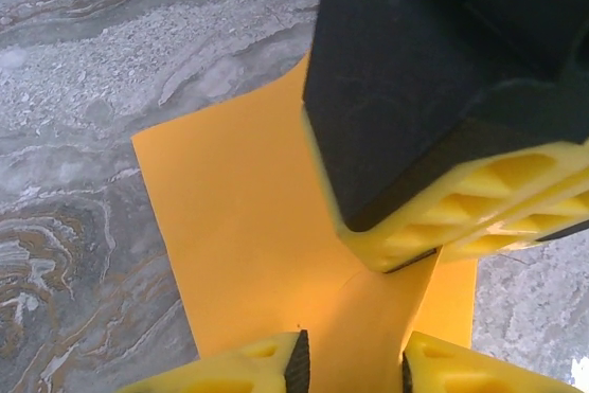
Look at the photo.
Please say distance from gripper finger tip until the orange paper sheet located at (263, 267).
About 4.8 cm

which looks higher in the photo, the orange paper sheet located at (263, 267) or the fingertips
The orange paper sheet located at (263, 267)

